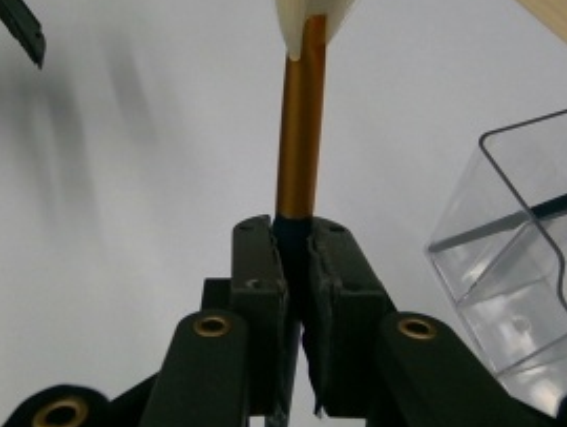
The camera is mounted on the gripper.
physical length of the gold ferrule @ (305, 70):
4 cm
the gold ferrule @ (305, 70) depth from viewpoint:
8 cm
